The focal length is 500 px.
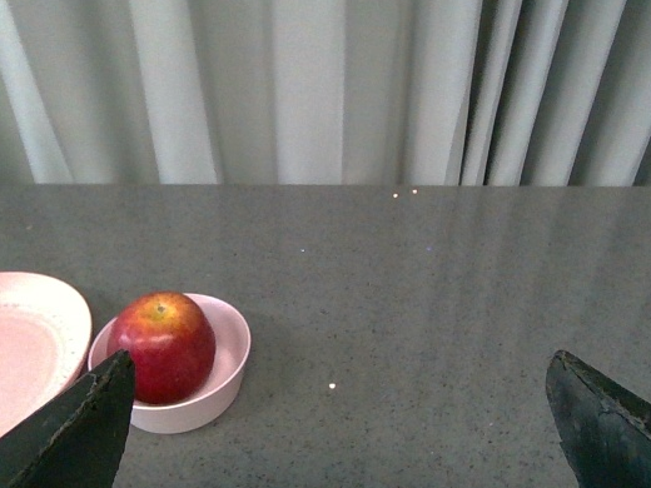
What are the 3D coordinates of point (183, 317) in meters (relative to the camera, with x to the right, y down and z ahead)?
(-0.102, 0.053, 0.353)

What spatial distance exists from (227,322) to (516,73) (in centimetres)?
47.5

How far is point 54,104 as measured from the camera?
2.123 ft

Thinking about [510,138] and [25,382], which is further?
[510,138]

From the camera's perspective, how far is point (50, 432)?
71 millimetres

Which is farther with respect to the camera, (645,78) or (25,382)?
(645,78)

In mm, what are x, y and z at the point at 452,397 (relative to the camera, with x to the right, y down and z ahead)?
(101, 122, 400)

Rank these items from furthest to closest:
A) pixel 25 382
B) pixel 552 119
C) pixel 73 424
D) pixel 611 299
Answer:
pixel 552 119 > pixel 611 299 > pixel 25 382 > pixel 73 424

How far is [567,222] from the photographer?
0.656 metres

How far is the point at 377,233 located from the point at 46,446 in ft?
1.841

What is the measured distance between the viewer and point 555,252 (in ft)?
1.941

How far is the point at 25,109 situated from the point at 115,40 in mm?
157

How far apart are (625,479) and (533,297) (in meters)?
0.464

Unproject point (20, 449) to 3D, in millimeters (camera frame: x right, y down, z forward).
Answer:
(-43, 29, 67)

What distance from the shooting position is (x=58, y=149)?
68.6 centimetres

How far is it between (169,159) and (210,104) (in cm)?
10.2

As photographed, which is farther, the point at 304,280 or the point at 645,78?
the point at 645,78

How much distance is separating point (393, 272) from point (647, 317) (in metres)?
0.247

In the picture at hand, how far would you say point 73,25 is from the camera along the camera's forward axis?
0.614m

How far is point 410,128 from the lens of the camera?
688mm

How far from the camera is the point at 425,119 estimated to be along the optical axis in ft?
2.186

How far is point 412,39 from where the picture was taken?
62.9 cm

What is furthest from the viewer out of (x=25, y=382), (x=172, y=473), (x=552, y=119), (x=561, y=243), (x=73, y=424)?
(x=552, y=119)
